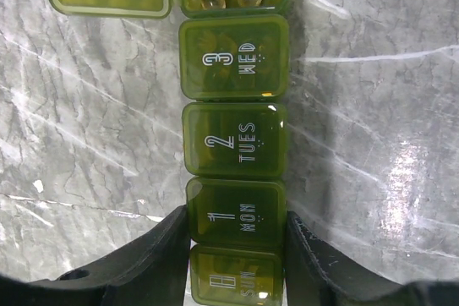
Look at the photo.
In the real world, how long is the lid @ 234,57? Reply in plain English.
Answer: It comes to about 40 mm.
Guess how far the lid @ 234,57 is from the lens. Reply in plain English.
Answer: 117 mm or so.
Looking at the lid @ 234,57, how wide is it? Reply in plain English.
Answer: Probably around 28 mm.
